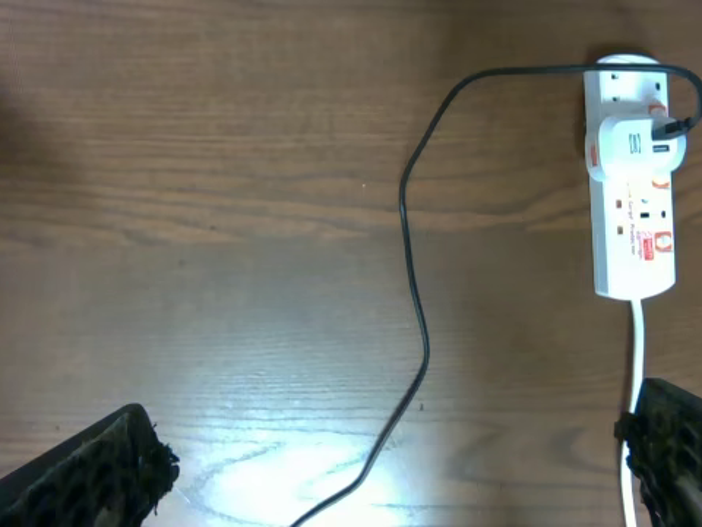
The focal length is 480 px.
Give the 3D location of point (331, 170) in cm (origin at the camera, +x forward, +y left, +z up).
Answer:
(41.2, 1.6, 8.0)

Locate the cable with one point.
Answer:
(385, 436)

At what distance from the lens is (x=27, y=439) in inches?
16.65

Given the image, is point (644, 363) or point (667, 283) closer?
point (667, 283)

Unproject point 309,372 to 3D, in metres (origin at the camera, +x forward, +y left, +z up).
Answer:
(0.418, 0.036, -0.095)

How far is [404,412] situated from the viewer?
16.48 inches

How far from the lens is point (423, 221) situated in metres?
0.413

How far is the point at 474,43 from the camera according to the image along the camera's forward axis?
407mm

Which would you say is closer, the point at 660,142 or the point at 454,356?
the point at 660,142

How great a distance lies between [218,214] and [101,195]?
0.100 m

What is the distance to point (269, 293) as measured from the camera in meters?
0.416

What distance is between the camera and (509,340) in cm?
41.6

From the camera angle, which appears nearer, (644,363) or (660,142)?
(660,142)

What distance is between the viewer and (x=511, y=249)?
0.413 metres

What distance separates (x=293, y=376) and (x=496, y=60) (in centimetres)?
32.9

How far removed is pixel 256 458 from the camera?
421 millimetres

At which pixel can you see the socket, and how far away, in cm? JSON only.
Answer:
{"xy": [633, 191], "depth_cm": 38.4}

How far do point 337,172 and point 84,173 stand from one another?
0.703 ft

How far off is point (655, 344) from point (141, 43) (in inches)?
20.69
